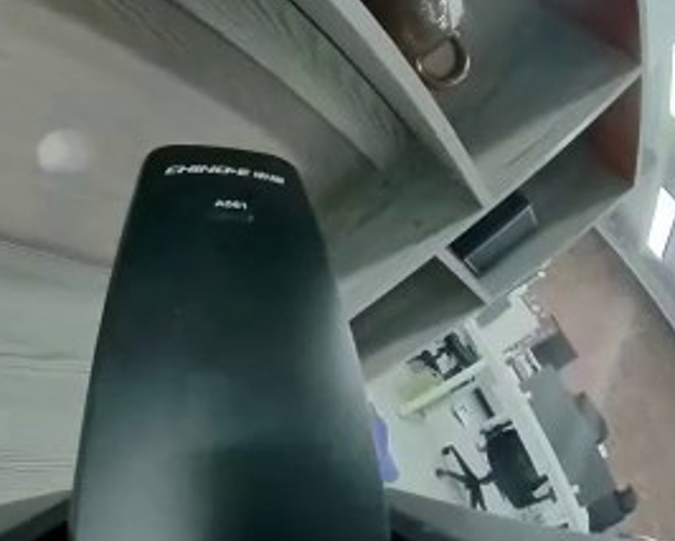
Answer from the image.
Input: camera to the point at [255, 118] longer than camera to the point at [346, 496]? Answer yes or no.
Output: Yes
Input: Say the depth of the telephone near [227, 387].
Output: 0.079m
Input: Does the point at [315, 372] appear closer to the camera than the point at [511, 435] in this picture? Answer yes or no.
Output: Yes
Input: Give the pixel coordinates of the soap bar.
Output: Not in frame
